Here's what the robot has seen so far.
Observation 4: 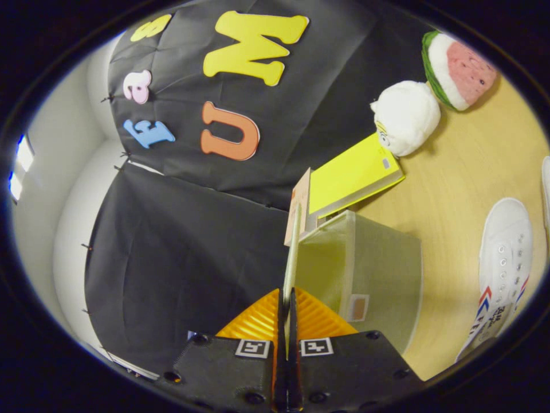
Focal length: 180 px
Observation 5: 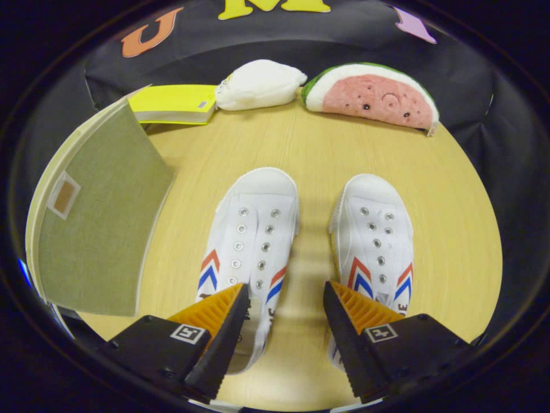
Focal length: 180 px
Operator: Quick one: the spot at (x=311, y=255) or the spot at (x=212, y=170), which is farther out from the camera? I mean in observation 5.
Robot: the spot at (x=212, y=170)
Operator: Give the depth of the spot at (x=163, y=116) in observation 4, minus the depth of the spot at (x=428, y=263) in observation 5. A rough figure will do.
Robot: 23in
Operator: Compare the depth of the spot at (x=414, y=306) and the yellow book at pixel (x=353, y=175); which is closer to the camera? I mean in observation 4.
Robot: the spot at (x=414, y=306)
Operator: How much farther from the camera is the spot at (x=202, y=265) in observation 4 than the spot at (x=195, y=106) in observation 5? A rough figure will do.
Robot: 27in
